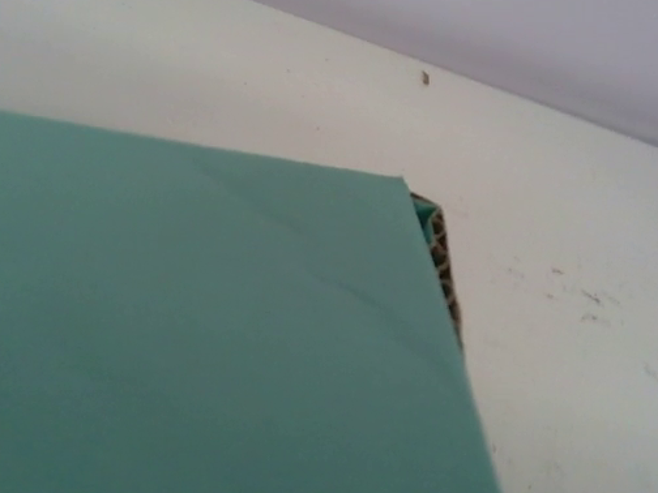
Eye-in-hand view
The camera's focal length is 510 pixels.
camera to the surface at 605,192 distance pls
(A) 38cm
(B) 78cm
A
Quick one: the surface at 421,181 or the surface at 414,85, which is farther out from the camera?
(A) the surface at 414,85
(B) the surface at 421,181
A
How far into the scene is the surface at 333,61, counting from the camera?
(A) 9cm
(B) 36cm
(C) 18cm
B
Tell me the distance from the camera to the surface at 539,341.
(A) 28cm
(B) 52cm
A
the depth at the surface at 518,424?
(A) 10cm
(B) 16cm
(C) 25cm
C
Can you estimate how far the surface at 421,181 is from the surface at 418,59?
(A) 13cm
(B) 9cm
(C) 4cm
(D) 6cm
A
